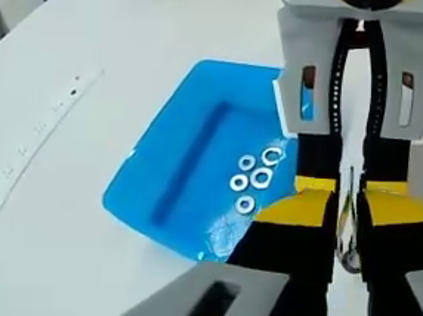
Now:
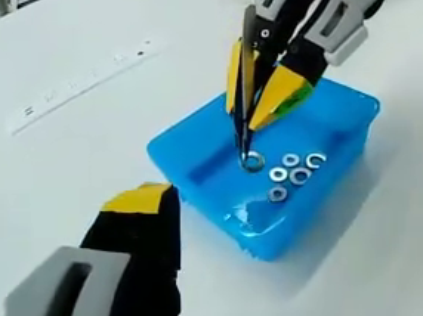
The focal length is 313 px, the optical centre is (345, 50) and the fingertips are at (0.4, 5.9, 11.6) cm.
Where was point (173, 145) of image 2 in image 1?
[128, 187]
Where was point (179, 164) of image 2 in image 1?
[140, 206]
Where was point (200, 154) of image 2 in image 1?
[157, 187]
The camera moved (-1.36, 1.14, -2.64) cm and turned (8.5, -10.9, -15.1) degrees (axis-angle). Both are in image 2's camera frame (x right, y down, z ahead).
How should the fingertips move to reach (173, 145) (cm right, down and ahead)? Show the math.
Match in image 1: (128, 187)
Lens distortion: too large to triangulate
Estimated depth ≈ 21.3 cm
Right of the camera ≈ -13.6 cm
Down from the camera ≈ 7.5 cm
Offset = (right, down, depth) - fingertips = (-13.6, 7.5, 21.3) - (0.4, 5.9, 11.6) = (-14.0, 1.6, 9.7) cm
Between the fingers? no
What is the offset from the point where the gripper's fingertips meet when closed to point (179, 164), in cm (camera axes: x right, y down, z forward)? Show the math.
Match in image 1: (140, 206)
Lens distortion: too large to triangulate
Estimated depth ≈ 22.0 cm
Right of the camera ≈ -13.7 cm
Down from the camera ≈ 9.4 cm
Offset = (right, down, depth) - fingertips = (-13.7, 9.4, 22.0) - (0.4, 5.9, 11.6) = (-14.1, 3.5, 10.4) cm
Between the fingers? no
